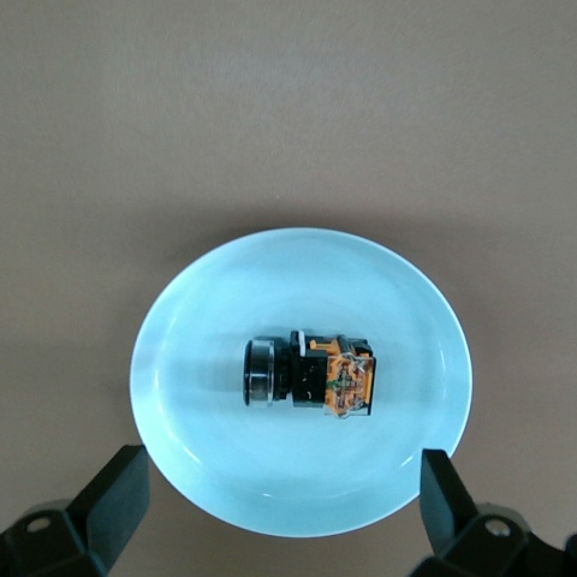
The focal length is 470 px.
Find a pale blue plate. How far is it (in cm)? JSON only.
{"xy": [283, 469], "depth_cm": 28.3}
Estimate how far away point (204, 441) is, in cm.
27.3
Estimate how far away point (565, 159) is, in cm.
24.2
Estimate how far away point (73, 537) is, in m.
0.104
